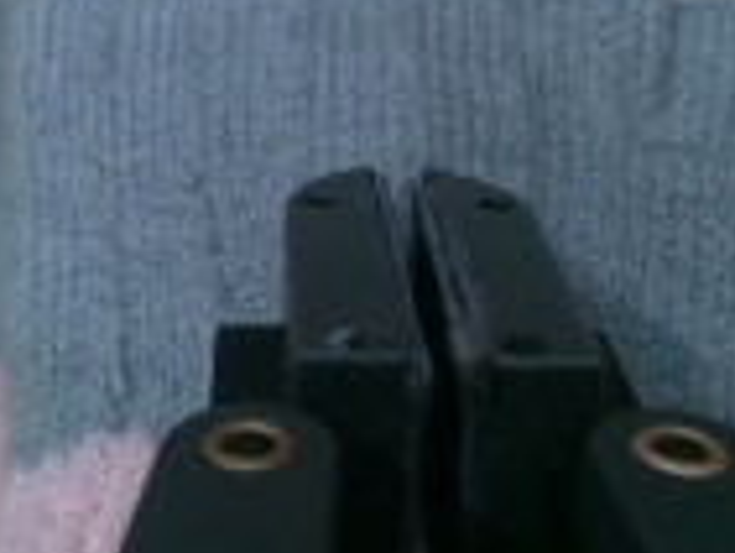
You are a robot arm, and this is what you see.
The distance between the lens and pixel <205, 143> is 11.4 cm.
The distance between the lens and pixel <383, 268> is 8.3 cm.
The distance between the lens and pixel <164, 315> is 11.0 cm.
